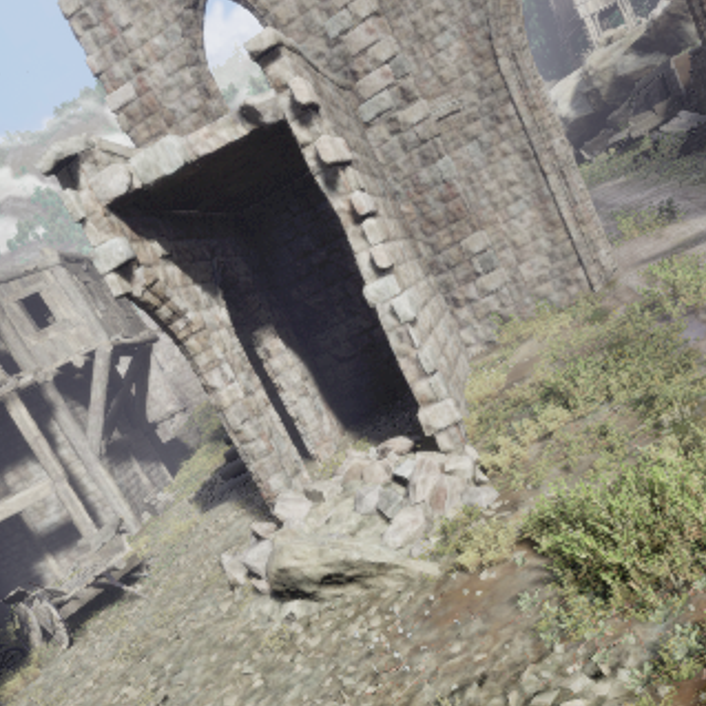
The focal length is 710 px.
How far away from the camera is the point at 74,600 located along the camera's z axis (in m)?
13.0

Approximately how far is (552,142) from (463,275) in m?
3.06

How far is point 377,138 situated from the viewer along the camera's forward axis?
608 inches

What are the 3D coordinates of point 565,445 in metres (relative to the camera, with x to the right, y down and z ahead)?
(2.78, 1.26, 9.24)

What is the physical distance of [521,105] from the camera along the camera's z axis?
15.0 meters

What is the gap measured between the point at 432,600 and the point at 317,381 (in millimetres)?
8998

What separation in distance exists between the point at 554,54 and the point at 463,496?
6248 centimetres

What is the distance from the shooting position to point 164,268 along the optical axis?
11.6 m

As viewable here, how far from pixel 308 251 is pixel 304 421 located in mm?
3929

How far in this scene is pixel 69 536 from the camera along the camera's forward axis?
2039 cm

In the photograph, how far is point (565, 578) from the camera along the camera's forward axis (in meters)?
6.44

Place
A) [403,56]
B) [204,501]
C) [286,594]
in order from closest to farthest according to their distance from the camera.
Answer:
[286,594]
[403,56]
[204,501]

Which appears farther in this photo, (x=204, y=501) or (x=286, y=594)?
(x=204, y=501)

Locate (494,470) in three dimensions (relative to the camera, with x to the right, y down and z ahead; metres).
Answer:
(1.92, 1.63, 9.49)

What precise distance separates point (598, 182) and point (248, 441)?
2218 centimetres

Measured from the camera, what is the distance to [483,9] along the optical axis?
15103 mm

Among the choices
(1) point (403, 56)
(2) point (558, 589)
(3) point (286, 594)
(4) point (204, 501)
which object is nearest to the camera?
(2) point (558, 589)

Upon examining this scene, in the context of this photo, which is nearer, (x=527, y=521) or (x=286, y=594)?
(x=527, y=521)

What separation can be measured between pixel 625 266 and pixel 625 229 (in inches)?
88.3

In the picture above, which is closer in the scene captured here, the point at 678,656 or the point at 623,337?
the point at 678,656

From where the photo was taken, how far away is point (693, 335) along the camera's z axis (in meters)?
10.2

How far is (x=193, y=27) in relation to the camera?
1585 centimetres

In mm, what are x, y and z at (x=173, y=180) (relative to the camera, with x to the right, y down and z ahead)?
(-2672, -2482, 10979)
